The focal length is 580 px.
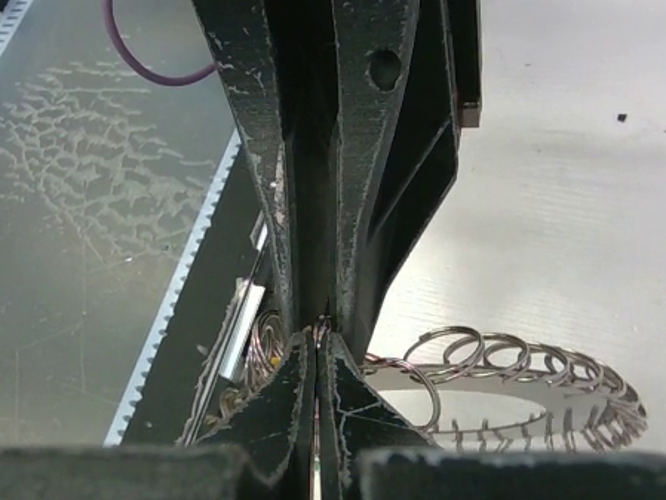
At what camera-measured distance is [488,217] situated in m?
0.390

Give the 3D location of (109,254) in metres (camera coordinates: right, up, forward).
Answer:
(-0.183, -0.004, 0.469)

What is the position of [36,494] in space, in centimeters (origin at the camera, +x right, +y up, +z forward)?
(-1.7, -1.4, 3.2)

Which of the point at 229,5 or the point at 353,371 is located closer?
the point at 353,371

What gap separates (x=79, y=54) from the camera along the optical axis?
592 millimetres

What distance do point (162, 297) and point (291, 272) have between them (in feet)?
1.012

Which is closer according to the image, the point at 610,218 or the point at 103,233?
the point at 610,218

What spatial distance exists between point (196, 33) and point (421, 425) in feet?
1.361

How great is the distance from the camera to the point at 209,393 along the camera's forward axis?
0.391 meters

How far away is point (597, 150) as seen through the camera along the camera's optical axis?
387mm

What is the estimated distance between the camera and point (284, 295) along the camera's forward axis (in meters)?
0.155

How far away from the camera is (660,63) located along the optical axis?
0.400 m

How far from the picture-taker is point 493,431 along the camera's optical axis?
32.7 centimetres

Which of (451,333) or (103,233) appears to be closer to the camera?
(451,333)

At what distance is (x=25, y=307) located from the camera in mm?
471

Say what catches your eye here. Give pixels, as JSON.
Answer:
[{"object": "keyring", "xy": [525, 393]}]

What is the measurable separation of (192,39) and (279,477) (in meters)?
0.569

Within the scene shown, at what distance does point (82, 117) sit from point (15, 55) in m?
0.155
